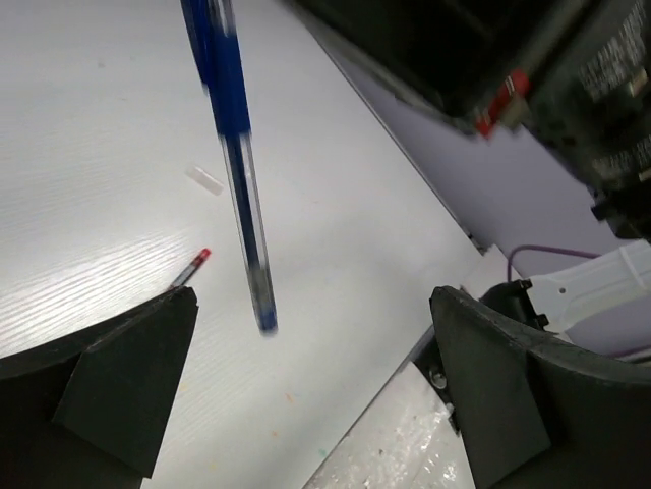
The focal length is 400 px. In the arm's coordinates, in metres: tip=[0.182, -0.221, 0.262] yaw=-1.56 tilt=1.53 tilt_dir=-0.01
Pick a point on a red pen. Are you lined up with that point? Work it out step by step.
Red pen: at (201, 257)
Going straight down, the gripper lands at: (153, 427)
Gap right in the image: about 0.007 m
Gap up in the image: about 0.168 m
Image right, in the arm's axes = (cos(yaw), sin(yaw)) = (cos(-1.56), sin(-1.56)) = (0.011, -1.000)
Image up, in the arm's axes = (-sin(yaw), cos(yaw)) = (1.000, 0.011)
Move = gap right * image right + gap up * image up = 0.007 * (0.011, -1.000) + 0.168 * (1.000, 0.011) = (0.168, -0.005) m
Target = tip + move = (0.182, -0.221) + (0.168, -0.005) = (0.350, -0.226) m
Distance to move = sqrt(0.168^2 + (-0.005)^2) = 0.168 m
Lined up (within 0.02 m)? 0.168 >= 0.02, so no
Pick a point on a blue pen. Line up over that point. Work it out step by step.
Blue pen: at (209, 17)
Going straight down, the gripper lands at: (153, 427)
Gap right in the image: about -0.066 m (as if seen from straight overhead; perspective puts the point's pixel right of the landing spot)
Gap up in the image: about 0.031 m
Image right, in the arm's axes = (cos(yaw), sin(yaw)) = (cos(-1.56), sin(-1.56)) = (0.011, -1.000)
Image up, in the arm's axes = (-sin(yaw), cos(yaw)) = (1.000, 0.011)
Move = gap right * image right + gap up * image up = -0.066 * (0.011, -1.000) + 0.031 * (1.000, 0.011) = (0.030, 0.066) m
Target = tip + move = (0.182, -0.221) + (0.030, 0.066) = (0.212, -0.155) m
Distance to move = sqrt(0.030^2 + 0.066^2) = 0.072 m
Lined up before the move (within 0.02 m)? 0.072 >= 0.02, so no
